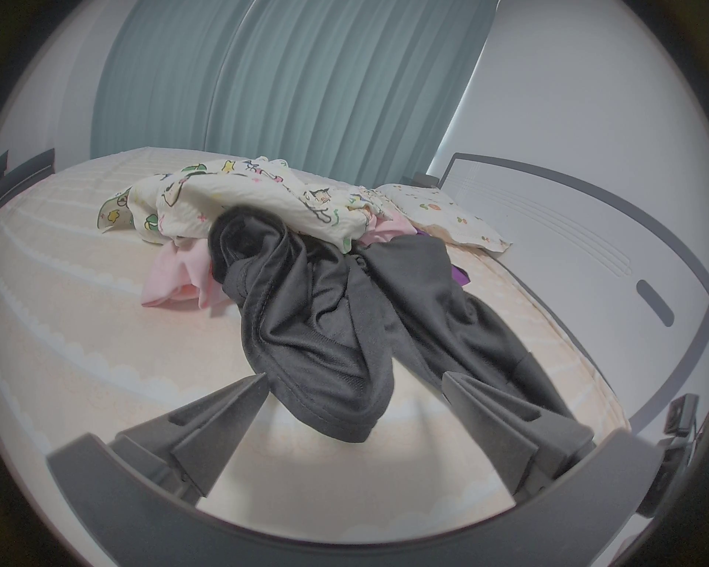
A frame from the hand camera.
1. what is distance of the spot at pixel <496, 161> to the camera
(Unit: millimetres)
About 684 mm.
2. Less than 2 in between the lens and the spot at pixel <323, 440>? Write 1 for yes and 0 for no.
0
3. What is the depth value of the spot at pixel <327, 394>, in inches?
4.0 in, roughly.
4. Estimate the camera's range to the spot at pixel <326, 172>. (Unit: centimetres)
The depth is 129.4 cm.
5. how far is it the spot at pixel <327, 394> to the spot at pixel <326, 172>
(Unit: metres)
I'd say 1.499 m.
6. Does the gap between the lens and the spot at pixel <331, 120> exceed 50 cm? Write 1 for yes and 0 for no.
1
